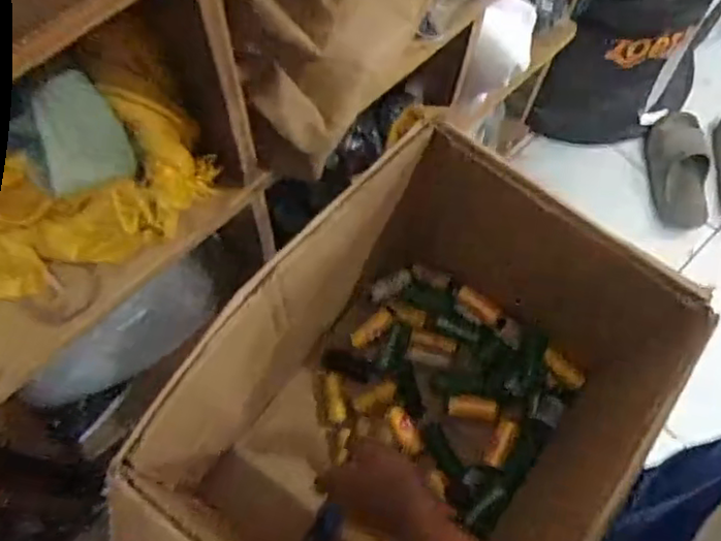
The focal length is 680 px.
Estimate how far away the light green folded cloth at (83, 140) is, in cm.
50.1
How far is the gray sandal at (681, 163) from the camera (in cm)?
140.8
